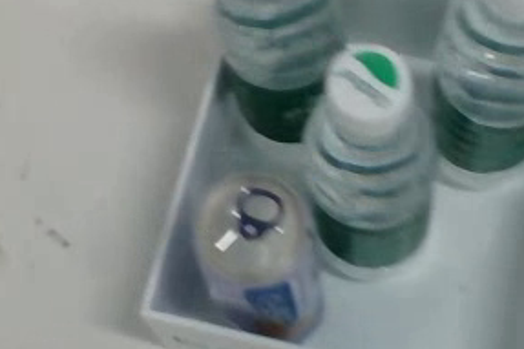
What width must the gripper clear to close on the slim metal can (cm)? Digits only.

4.9

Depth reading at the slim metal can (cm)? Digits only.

46.2

